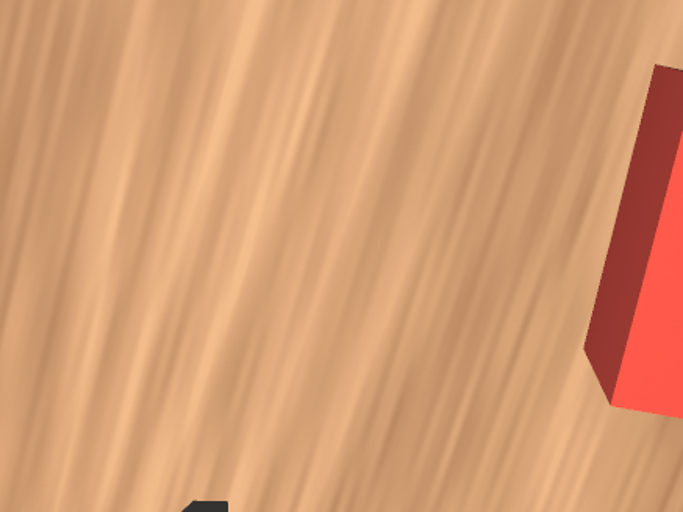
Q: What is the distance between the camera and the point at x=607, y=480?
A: 166 mm
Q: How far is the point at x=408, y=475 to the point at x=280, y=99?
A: 70 mm
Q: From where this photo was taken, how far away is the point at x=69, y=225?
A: 161 mm
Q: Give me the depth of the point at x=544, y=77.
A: 148 mm
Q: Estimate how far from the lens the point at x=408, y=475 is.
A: 169 mm
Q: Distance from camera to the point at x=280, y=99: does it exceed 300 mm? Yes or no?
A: no
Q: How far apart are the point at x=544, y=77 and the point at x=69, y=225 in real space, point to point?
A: 82 mm
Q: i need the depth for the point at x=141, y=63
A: 153 mm
